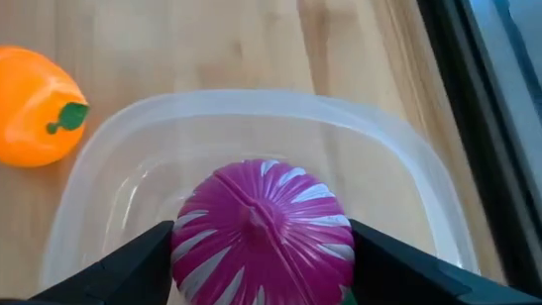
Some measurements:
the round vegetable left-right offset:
left by 0.3 cm
